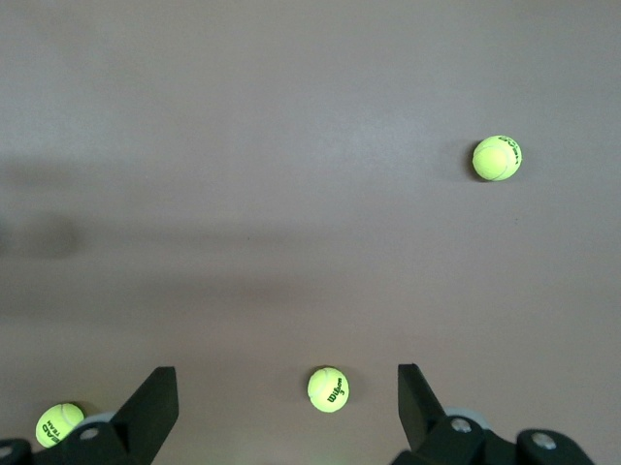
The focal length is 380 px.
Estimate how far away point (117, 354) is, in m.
0.65
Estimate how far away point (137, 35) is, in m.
0.57
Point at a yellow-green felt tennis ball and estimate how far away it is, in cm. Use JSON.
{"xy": [328, 387], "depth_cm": 59.8}
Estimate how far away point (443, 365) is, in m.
0.64
